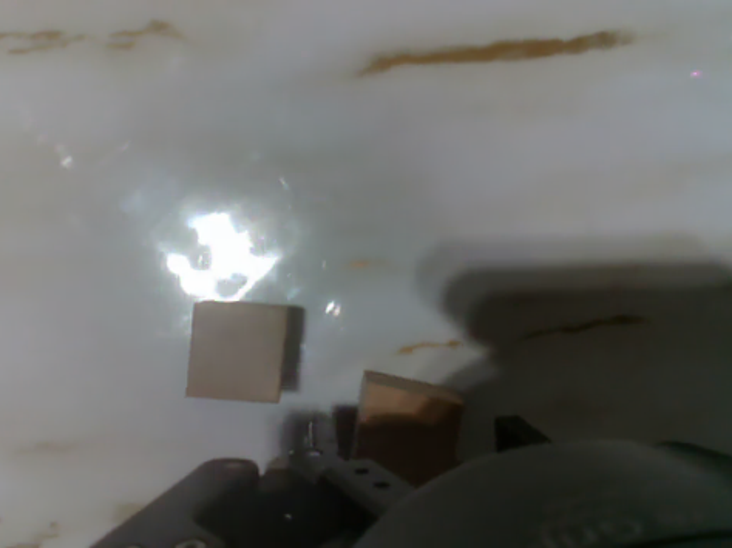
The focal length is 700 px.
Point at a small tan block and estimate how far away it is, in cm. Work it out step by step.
Pixel: (238, 329)
Edges: (234, 399), (242, 303)
Size in the image = √((242 − 234)² + (399 − 303)²) = 96 px
Actual size ≈ 2.9 cm
Distance from the camera = focal length × actual size ÷ size in the image = 700 × 2.9 ÷ 96 = 21.1 cm
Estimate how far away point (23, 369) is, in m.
0.247
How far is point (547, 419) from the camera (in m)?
0.238
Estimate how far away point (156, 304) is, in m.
0.245
